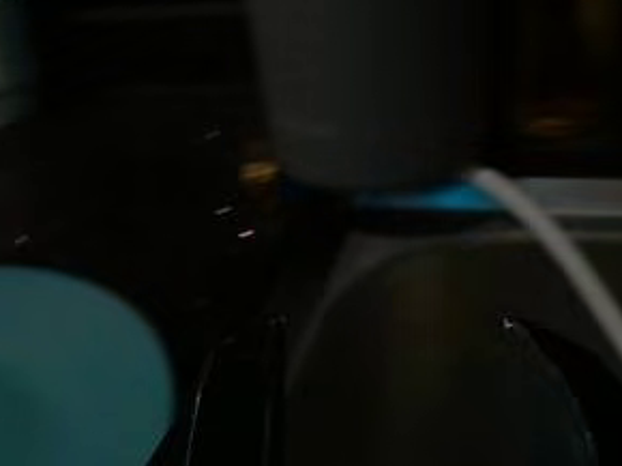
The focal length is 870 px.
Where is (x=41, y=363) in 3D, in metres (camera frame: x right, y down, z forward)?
(-0.093, 0.045, 0.300)

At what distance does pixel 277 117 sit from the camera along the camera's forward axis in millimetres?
417

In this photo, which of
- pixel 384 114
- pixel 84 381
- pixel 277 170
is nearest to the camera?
pixel 84 381

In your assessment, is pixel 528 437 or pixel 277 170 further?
pixel 277 170

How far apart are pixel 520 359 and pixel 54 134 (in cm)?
46.9

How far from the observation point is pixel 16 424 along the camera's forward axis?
0.285 meters

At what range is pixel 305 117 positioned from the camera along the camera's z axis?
401 millimetres

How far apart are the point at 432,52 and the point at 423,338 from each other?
13.7 centimetres

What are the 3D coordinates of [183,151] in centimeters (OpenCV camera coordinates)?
(-7.1, -4.5, 48.1)

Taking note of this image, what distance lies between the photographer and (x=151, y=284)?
1.175ft

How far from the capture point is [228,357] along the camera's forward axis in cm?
9.5

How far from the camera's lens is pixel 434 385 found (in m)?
0.430

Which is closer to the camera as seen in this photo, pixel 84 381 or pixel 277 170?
pixel 84 381

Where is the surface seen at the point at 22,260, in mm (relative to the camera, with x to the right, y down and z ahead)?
(-128, 12, 387)

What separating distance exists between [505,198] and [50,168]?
24.7 centimetres

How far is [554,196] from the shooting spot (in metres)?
0.422

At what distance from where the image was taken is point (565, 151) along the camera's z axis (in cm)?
42.8

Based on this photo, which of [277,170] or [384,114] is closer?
[384,114]

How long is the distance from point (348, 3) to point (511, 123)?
121 millimetres

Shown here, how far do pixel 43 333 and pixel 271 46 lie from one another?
0.168 metres

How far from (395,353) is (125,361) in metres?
0.168

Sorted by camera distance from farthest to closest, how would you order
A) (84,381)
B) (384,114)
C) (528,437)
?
(384,114), (84,381), (528,437)

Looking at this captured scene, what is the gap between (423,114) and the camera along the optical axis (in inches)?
15.42
